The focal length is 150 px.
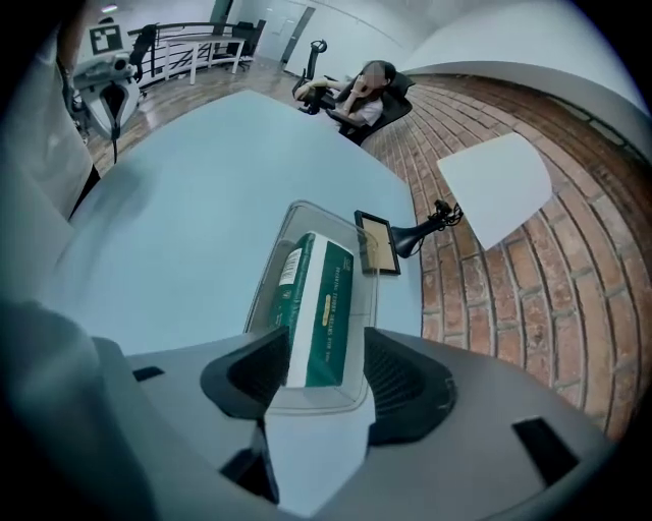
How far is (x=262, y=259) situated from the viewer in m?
0.232

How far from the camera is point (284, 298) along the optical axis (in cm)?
15.4

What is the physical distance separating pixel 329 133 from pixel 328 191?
32.2 centimetres

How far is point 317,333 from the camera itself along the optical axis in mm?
150

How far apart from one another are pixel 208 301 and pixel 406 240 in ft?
1.410

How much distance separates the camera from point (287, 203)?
0.952 ft

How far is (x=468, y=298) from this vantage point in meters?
0.273

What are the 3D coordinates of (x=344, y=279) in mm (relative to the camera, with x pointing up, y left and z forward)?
(-26, -23, 191)

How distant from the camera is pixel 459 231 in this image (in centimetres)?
35.0

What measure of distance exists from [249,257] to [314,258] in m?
0.115

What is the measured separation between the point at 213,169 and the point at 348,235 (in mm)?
313

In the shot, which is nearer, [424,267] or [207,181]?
[207,181]

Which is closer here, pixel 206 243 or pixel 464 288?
pixel 206 243

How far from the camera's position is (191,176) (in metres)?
0.212

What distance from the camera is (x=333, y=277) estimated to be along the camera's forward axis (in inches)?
7.19

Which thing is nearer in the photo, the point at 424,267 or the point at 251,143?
the point at 251,143

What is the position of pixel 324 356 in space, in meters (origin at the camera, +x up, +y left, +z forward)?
(-0.102, 0.002, 0.145)
